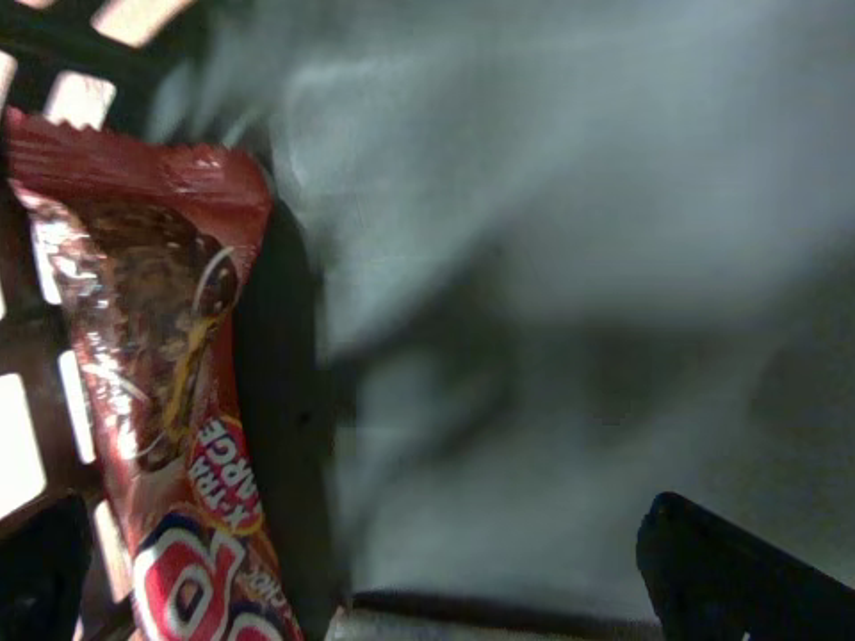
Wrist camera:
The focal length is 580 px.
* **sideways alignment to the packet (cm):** left 3.7
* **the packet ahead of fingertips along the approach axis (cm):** 3.1
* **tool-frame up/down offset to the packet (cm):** up 4.4
